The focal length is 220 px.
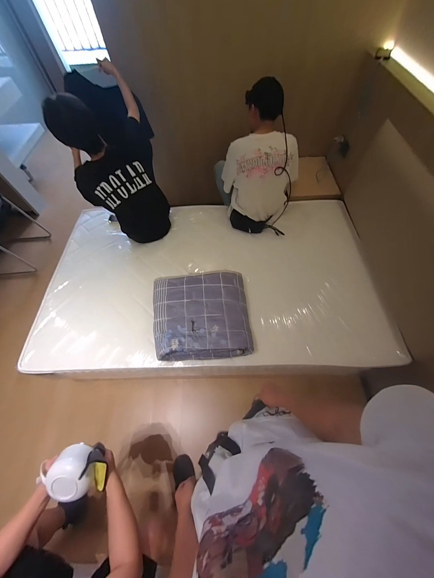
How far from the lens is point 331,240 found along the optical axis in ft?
4.879

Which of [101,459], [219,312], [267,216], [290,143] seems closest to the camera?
[101,459]

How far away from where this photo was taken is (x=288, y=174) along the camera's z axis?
4.187ft

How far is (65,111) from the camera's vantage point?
3.127 ft

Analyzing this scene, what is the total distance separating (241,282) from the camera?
1.217 m

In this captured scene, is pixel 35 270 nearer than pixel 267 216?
No

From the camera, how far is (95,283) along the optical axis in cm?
138.0

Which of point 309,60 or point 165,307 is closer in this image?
point 165,307

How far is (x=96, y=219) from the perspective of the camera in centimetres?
163.9

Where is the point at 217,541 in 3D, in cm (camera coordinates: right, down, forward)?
(0.0, 31.8, 27.4)

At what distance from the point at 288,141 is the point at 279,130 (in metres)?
0.074

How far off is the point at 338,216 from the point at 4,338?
8.894 feet

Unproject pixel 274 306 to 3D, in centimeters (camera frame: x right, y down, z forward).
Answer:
(32.6, 10.1, 123.1)

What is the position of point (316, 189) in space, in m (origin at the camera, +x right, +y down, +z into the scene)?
(0.833, -0.838, 1.833)

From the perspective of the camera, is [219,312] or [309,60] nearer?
[219,312]

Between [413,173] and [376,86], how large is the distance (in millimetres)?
751

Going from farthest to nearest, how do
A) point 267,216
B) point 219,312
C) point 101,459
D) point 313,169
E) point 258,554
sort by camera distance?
point 313,169 → point 267,216 → point 219,312 → point 101,459 → point 258,554

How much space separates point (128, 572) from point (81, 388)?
106.6 centimetres

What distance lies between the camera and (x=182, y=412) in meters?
1.444

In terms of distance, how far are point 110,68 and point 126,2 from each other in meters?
0.308

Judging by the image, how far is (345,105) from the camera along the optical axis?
5.095ft

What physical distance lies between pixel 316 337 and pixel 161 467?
1.195 metres

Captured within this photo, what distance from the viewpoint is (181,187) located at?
2.051m
